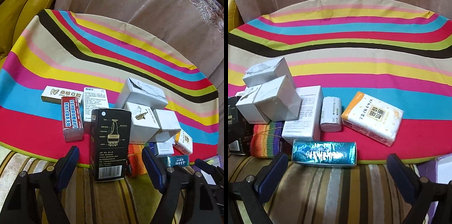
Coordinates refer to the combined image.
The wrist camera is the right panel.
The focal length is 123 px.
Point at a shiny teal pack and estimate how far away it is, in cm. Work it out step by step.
Location: (325, 152)
Edges: (323, 166), (325, 141)
Size in pixels = sqrt((325 - 323)^2 + (166 - 141)^2) = 25 px
Physical size ≈ 2.6 cm
Depth = focal length * physical size / size in pixels = 123 * 2.6 / 25 = 12.8 cm
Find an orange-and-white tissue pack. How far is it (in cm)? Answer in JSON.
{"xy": [373, 118], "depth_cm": 14.6}
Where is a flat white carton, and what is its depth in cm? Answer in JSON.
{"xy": [304, 113], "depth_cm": 15.1}
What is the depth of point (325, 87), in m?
0.222
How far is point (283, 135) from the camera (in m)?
0.138
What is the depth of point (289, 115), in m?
0.138
